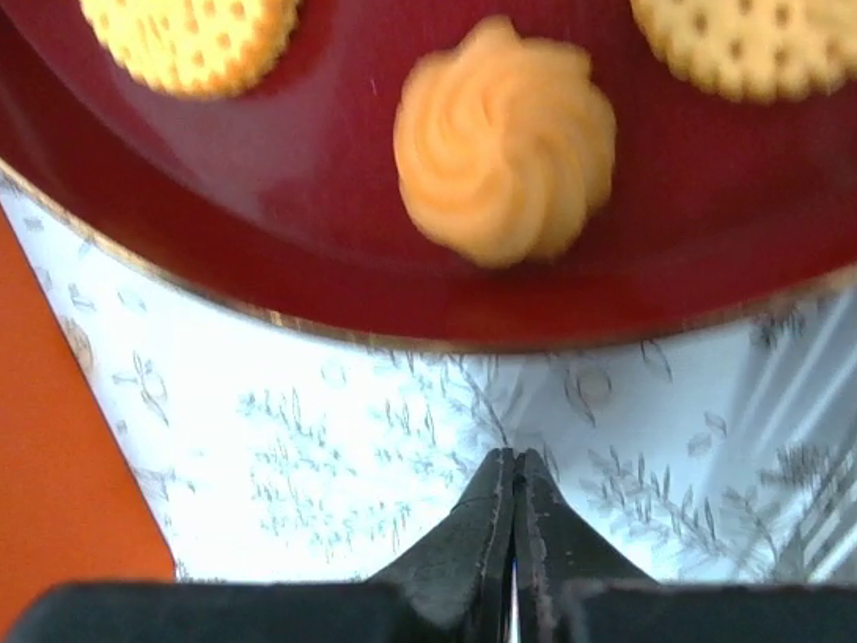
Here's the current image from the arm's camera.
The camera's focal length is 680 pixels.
1. So how far away from us is the swirl cookie at column 505, row 113 in this picture? Round it.
0.12 metres
2. What width must the gripper clear to close on the swirl cookie at column 505, row 113? Round it.
0.04 metres
3. Estimate the distance that separates the red plate at column 241, row 187 and the swirl cookie at column 505, row 113. Round it.
0.07 metres
4. What's the z-distance of the red plate at column 241, row 187 from the camera? Round it.
0.15 metres
